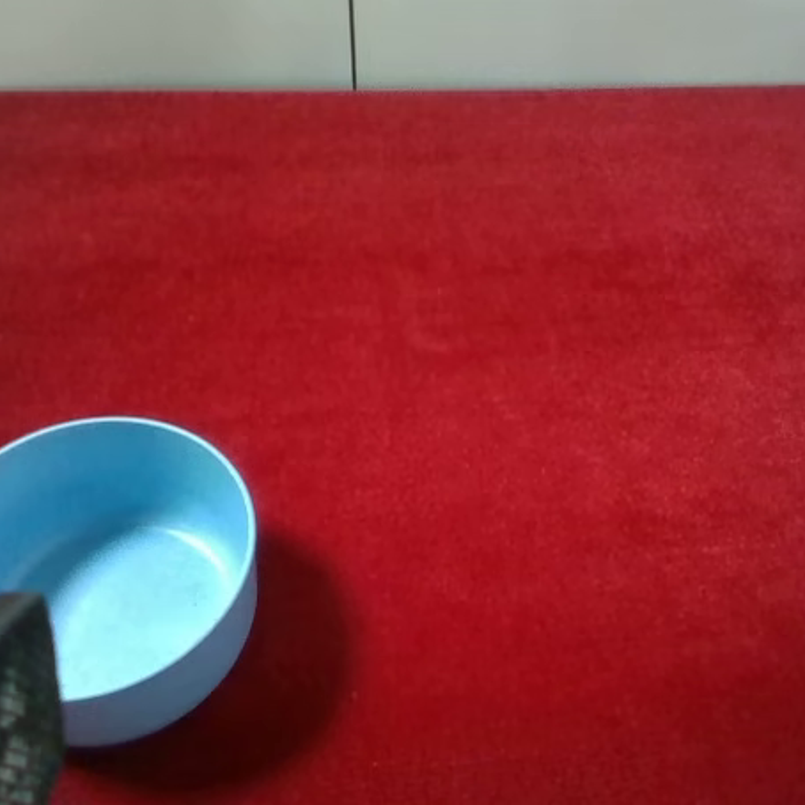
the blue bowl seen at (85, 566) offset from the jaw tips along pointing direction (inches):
10.5
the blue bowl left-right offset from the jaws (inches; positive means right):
-5.6
